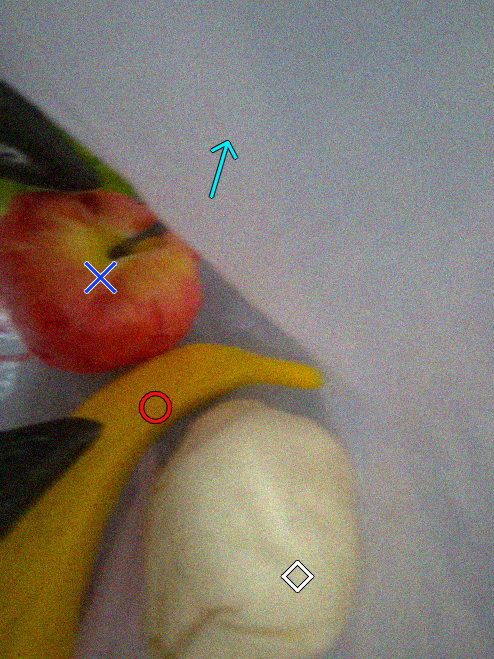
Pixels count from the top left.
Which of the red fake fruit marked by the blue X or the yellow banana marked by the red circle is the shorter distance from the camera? The red fake fruit
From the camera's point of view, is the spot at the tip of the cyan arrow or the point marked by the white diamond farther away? The spot at the tip of the cyan arrow
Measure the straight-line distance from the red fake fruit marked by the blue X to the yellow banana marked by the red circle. About 2.2 inches
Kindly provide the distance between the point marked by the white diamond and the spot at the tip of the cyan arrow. About 9.1 inches
